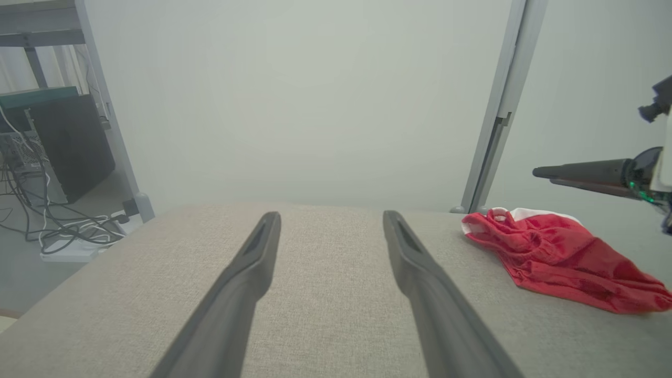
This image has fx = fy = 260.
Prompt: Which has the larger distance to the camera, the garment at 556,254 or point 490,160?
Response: Point 490,160

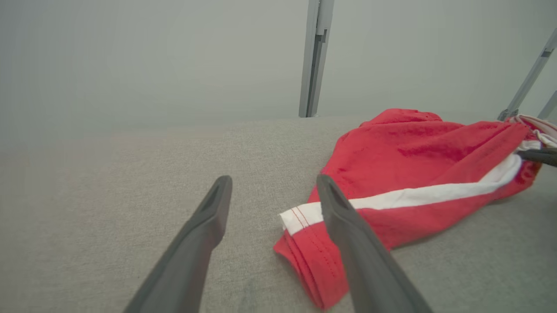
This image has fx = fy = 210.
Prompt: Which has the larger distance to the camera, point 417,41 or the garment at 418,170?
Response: Point 417,41

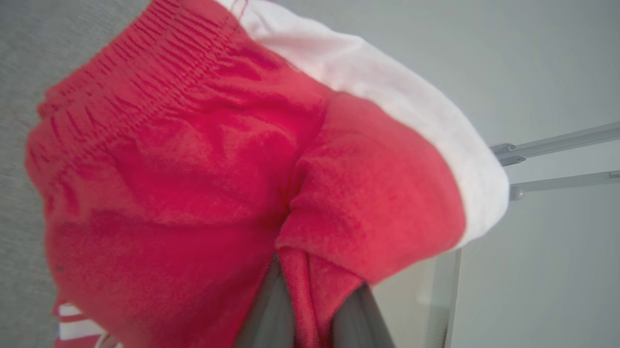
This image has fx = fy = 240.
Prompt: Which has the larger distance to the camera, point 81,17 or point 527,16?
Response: Point 527,16

